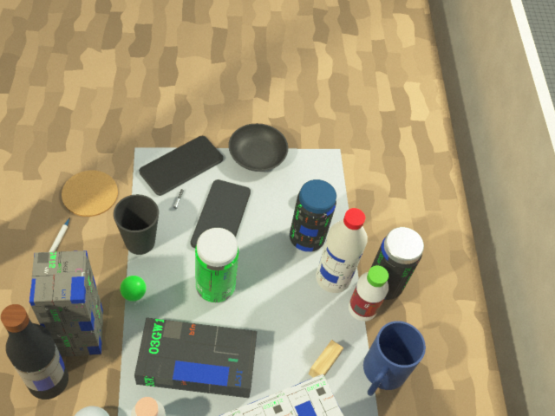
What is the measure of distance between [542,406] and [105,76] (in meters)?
0.983

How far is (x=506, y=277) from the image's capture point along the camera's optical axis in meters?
1.231

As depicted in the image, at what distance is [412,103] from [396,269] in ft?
1.527

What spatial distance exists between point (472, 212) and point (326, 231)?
0.418 m

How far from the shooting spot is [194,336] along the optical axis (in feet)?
3.369

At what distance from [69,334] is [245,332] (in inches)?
10.15

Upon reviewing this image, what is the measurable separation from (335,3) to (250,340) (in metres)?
0.845

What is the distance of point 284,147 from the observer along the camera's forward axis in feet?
4.168

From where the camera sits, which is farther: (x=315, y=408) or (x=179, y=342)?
(x=179, y=342)

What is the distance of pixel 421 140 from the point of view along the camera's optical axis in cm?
133.8

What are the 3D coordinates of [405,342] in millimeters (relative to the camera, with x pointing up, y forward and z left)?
(-206, 1051, -195)

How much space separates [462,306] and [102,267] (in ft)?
1.967

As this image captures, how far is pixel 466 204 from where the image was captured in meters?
1.265

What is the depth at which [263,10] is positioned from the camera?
1.500m

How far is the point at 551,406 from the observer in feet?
3.439

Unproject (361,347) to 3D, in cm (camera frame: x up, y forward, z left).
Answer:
(-22.2, 108.8, -13.2)

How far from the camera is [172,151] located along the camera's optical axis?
1.254 metres

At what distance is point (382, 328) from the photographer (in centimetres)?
100.2

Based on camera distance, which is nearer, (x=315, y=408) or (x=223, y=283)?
(x=315, y=408)

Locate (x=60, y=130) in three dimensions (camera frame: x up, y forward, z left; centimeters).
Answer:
(14.5, 126.7, 40.5)
